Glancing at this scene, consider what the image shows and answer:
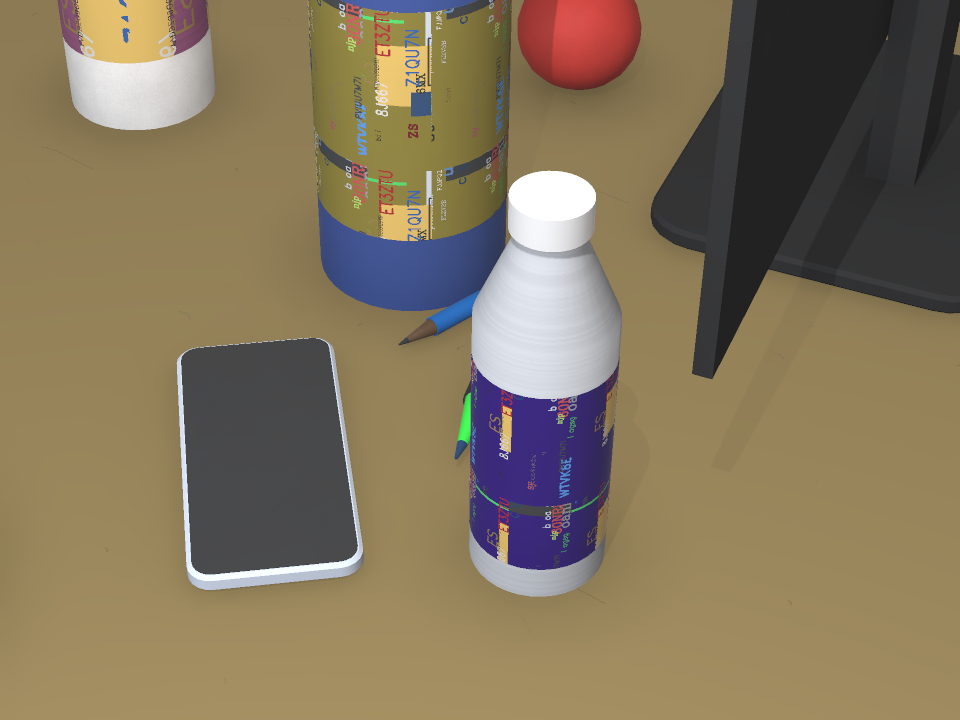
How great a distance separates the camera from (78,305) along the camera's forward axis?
87.5cm

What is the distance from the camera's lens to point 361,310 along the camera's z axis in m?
0.875

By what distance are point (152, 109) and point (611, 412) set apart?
15.21 inches

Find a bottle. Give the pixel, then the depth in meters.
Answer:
(543, 395), 0.673 meters

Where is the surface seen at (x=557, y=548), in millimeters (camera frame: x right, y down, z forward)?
(29, 72, 723)

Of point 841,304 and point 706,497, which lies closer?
point 706,497

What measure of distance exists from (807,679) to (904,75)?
33.1 centimetres

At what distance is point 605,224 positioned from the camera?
3.049ft

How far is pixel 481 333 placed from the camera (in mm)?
674

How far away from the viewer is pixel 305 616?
73.0 cm

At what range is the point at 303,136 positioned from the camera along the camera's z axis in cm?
98.6

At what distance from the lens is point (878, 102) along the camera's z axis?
91.9cm

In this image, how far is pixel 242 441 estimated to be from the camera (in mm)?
793

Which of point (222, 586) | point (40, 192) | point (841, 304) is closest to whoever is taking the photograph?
point (222, 586)

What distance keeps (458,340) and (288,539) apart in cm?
15.0

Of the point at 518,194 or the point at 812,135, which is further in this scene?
the point at 812,135

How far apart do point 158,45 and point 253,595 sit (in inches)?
13.50

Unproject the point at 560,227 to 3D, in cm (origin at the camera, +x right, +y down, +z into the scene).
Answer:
(2.7, -4.5, 64.1)
